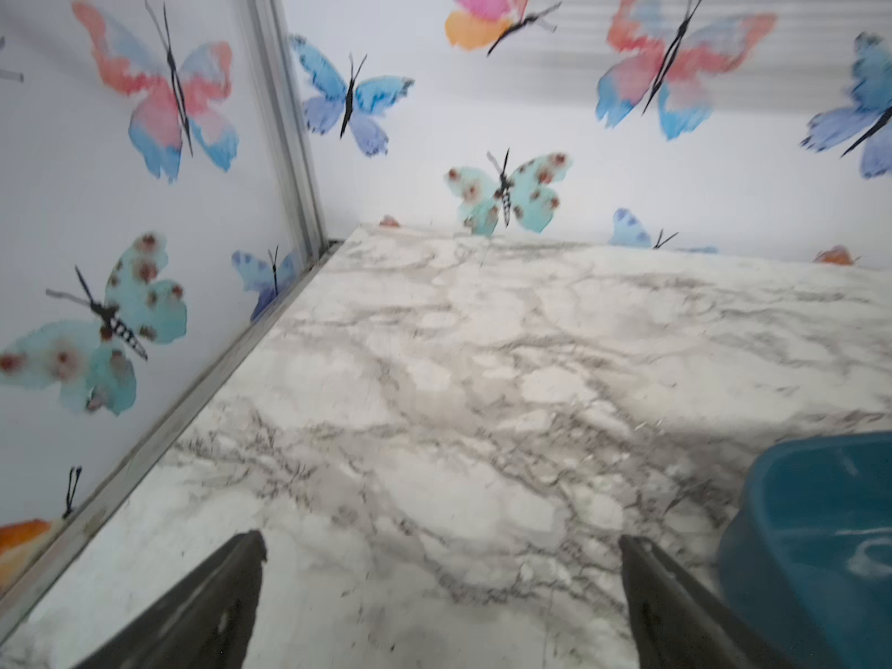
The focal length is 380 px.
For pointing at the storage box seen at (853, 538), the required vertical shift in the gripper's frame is down.
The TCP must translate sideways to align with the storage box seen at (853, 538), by 23 centimetres to the right.
